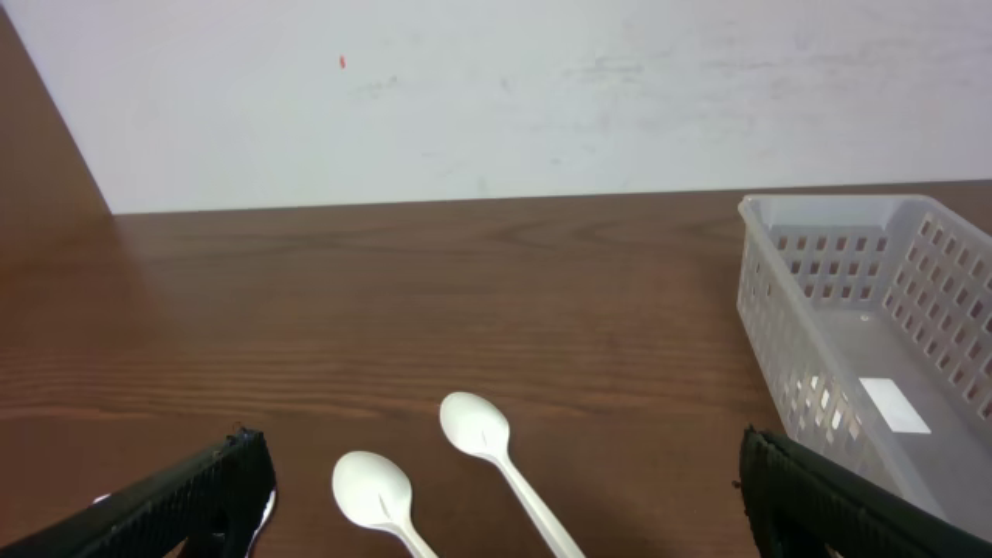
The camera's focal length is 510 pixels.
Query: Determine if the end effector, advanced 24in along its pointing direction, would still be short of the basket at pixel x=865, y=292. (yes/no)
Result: no
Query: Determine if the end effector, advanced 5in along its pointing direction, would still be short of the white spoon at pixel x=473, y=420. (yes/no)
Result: yes
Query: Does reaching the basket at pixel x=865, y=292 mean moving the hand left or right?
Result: right
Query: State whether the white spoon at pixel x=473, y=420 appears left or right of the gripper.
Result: left
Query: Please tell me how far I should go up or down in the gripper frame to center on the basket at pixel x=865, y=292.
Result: 3.9in down
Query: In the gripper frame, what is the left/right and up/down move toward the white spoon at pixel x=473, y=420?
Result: 0.6in left and 5.6in down
